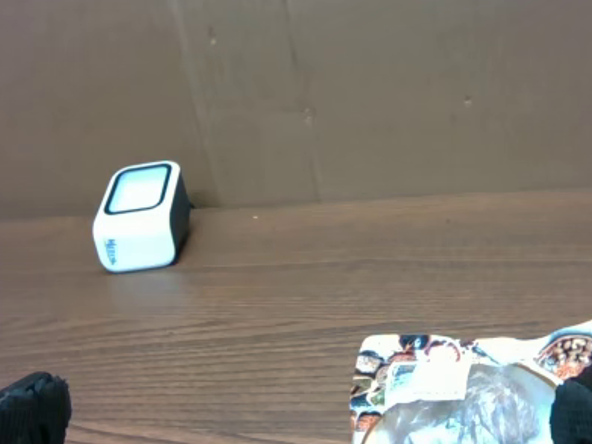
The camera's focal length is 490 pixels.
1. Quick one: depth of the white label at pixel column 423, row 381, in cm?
Approximately 27.8 cm.
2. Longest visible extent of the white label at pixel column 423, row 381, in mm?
Probably 45 mm.
